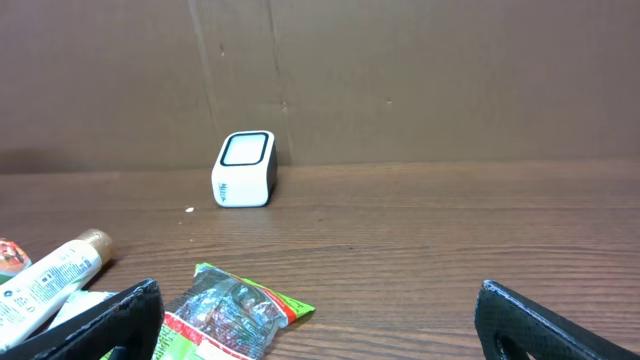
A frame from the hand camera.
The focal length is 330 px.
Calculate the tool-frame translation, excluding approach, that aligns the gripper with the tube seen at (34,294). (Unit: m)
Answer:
0.288 left, 0.172 down
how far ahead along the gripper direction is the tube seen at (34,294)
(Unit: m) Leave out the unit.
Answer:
0.174
